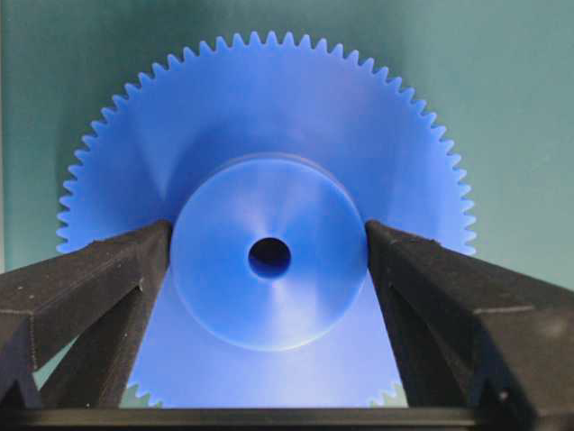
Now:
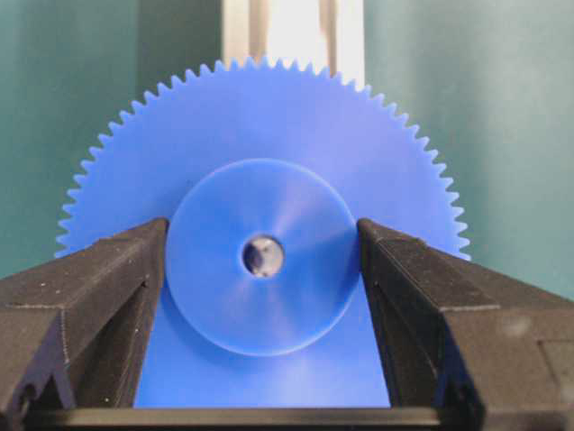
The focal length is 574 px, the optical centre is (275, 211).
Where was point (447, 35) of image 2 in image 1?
out of view
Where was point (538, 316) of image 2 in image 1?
on the gripper
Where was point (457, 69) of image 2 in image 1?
out of view
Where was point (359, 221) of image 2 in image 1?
moved
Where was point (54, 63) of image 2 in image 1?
out of view
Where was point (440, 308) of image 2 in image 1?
on the gripper
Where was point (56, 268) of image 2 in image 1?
on the gripper
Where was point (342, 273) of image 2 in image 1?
moved
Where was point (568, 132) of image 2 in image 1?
out of view
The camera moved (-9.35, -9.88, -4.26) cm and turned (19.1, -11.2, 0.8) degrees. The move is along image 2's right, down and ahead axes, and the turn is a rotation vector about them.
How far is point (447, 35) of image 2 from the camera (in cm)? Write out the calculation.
In image 1: out of view, so can't triangulate
Depth by eye ≈ 24.0 cm
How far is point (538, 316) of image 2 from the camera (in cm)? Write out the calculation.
In image 1: it moves with the camera, so can't triangulate
Depth by eye ≈ 9.5 cm
